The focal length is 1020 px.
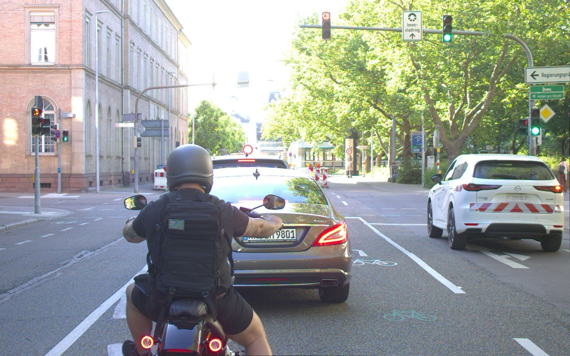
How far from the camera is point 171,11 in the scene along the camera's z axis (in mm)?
78934

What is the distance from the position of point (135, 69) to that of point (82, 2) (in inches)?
498

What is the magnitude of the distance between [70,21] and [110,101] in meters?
6.14

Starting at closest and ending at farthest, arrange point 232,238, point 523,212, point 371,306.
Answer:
point 232,238, point 371,306, point 523,212

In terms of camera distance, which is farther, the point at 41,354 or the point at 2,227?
the point at 2,227

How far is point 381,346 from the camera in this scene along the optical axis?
27.6 feet

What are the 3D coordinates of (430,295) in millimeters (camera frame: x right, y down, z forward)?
(1675, 1369, 11597)

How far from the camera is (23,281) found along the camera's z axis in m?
13.3

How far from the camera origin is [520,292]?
11.9 metres

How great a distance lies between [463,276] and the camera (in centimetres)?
1368

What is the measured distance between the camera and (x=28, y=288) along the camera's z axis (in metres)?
12.5

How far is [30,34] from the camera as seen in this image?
48324 millimetres

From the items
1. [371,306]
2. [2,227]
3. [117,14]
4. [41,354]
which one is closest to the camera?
[41,354]

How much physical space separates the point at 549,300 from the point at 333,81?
217 feet

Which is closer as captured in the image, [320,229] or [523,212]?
[320,229]

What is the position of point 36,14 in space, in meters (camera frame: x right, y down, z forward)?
(-11.74, -7.56, 48.32)

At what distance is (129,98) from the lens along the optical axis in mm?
60138

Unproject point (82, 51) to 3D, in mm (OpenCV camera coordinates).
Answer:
(-9528, -5783, 48254)

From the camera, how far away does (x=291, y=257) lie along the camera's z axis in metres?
9.72

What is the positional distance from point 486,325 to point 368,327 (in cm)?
115

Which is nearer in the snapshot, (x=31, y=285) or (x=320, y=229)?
(x=320, y=229)

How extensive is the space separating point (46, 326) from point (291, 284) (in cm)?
234

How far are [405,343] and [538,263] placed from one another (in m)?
7.76
